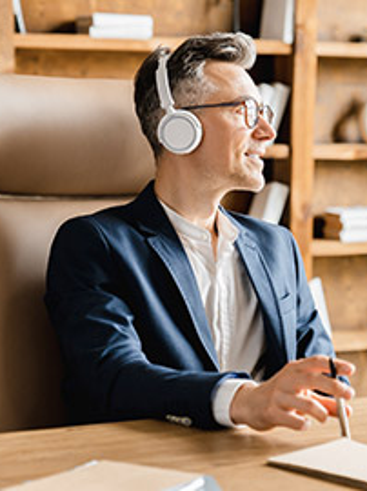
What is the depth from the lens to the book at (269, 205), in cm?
334.4
